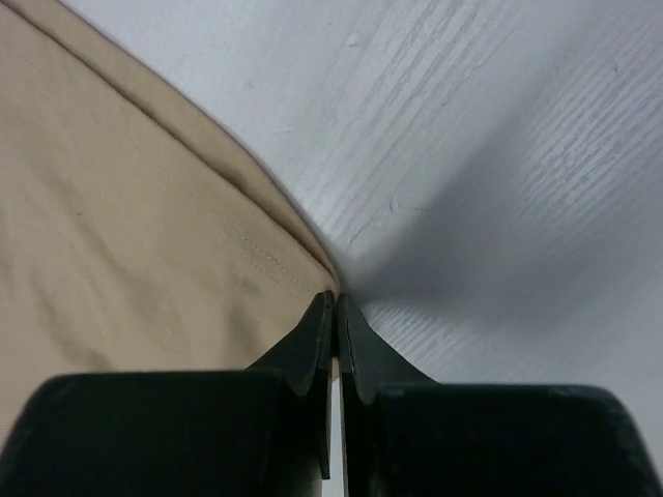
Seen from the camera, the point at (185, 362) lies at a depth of 20 cm.
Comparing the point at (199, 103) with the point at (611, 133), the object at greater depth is the point at (199, 103).
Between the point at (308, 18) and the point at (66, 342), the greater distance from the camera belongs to the point at (66, 342).
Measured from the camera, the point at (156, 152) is 16 cm away.
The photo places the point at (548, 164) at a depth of 12 cm.
